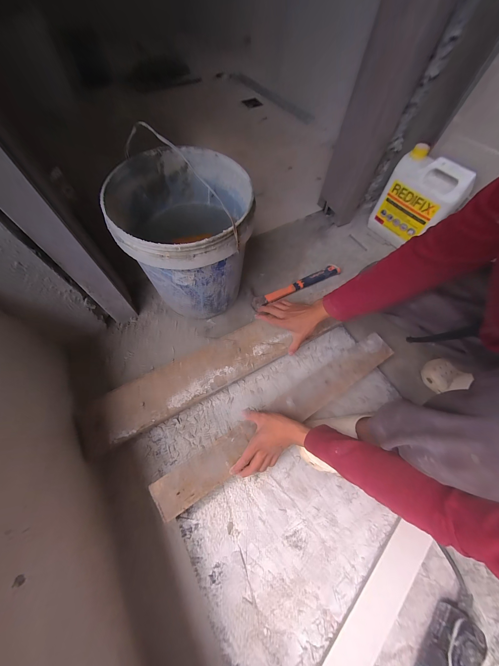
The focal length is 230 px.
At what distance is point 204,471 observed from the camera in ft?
1.541

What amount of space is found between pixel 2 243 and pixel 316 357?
68.7 cm

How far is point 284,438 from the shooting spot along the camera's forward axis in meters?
0.448

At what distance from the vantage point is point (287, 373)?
2.022 ft

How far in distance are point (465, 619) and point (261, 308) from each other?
685 mm

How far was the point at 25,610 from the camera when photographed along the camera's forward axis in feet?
0.873

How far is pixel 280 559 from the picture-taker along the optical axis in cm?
44.6

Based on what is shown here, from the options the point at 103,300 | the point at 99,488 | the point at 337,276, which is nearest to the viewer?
the point at 99,488

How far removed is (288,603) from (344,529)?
16.4cm

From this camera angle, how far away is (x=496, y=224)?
0.261m

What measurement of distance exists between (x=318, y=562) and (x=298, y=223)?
3.240 feet

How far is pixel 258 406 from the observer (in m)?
0.583

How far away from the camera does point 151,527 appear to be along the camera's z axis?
475 mm

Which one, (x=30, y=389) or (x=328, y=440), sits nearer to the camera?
(x=328, y=440)

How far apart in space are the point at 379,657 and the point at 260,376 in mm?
527

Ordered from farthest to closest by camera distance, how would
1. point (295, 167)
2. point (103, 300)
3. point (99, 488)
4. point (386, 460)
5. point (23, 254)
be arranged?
point (295, 167) → point (103, 300) → point (99, 488) → point (23, 254) → point (386, 460)

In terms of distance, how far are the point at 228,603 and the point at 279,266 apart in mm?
839

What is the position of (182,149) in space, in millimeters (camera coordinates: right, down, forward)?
(-149, -408, 506)

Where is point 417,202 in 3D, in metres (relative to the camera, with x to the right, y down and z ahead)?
(0.510, -0.395, 0.688)

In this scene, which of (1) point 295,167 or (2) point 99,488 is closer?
(2) point 99,488

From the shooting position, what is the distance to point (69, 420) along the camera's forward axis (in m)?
0.485

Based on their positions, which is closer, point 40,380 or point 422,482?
point 422,482

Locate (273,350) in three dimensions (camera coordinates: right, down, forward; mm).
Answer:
(63, 47, 598)
